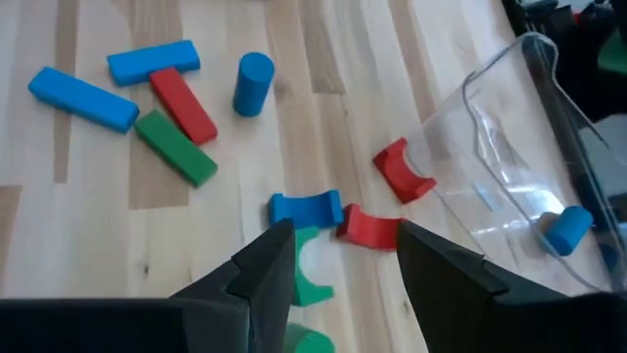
- What's the horizontal offset of the red arched block @ (x=370, y=227) from the tool tip in this view (centimetres)? Roughly is fine.
- right by 4 cm
- Left of the end effector or right of it, where's the blue arched block @ (x=306, y=208)?
- left
- I need the approach-axis distance from the fingertips to the blue arched block @ (x=306, y=208). I need it in centimetres. Roughly is fine.
- 17 cm
- Would moving the gripper 9.3 cm in its pointing direction leave it still before the red arched block @ (x=370, y=227)? Write 1 for yes and 0 for no.
- 1
